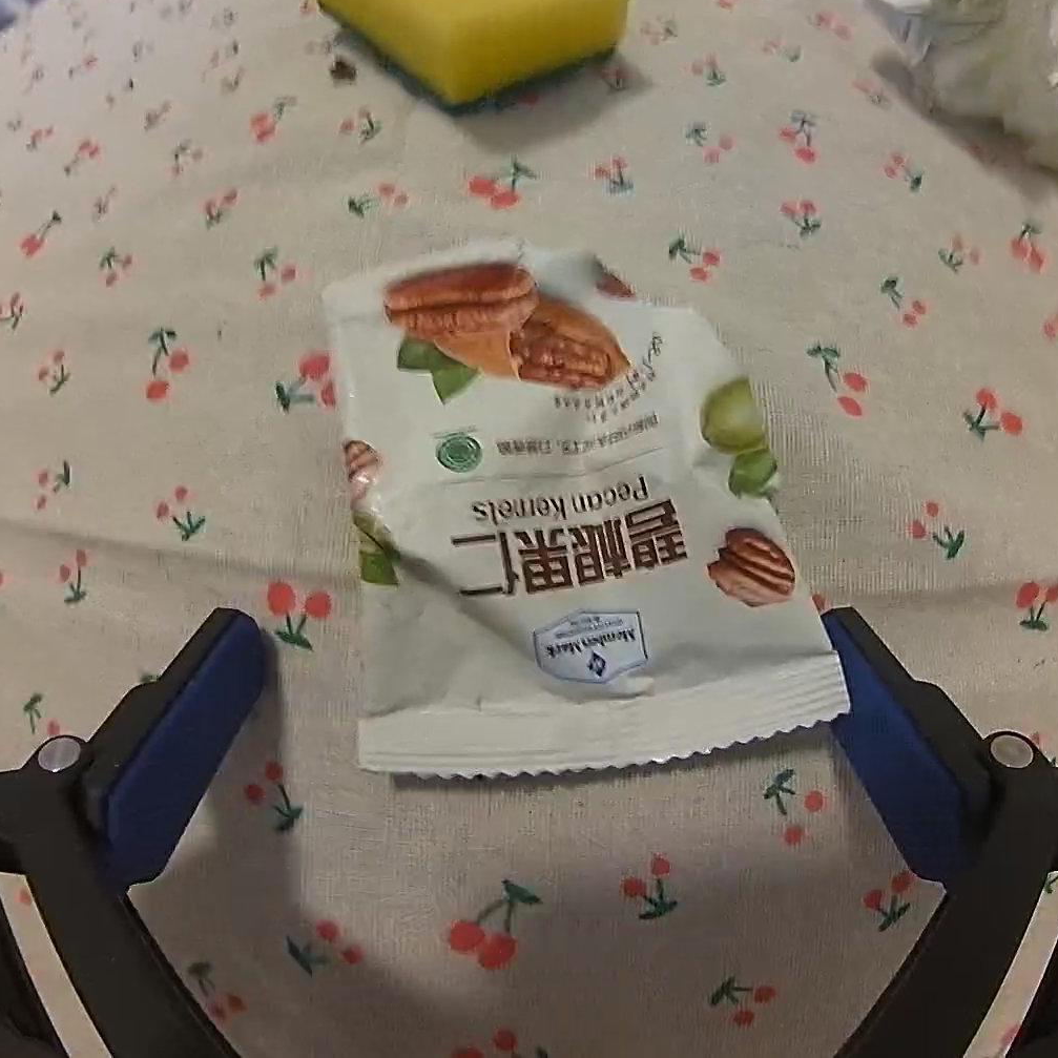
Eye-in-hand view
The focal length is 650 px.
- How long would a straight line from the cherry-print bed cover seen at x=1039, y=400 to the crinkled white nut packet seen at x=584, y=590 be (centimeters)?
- 12.3 centimeters
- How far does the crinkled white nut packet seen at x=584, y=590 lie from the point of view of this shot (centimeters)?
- 9.8 centimeters
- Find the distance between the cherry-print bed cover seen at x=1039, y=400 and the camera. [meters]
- 0.125 meters
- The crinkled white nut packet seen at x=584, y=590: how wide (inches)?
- 2.6 inches
